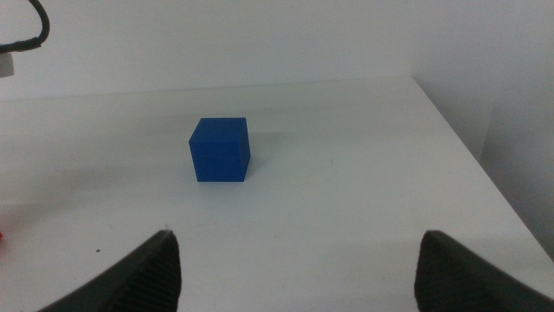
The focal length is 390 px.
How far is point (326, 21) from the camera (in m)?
0.57
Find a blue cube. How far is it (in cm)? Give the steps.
Location: (218, 142)
Edge pixels: (219, 118), (219, 181)
Apparent size = 181 − 118 = 63 px
True size ≈ 6.8 cm
Depth = focal length × true size / apparent size = 390 × 6.8 / 63 = 42.1 cm
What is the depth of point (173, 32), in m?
0.58
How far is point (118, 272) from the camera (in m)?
0.09
